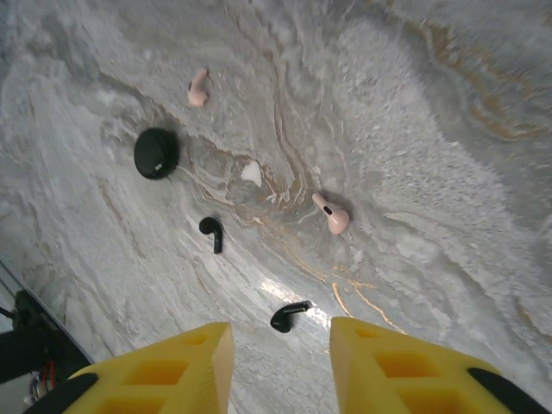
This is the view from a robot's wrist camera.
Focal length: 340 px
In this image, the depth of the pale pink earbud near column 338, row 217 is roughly 22.0cm.
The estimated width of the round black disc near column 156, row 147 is 4.3cm.
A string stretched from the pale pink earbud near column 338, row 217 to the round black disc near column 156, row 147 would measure 18.1cm.
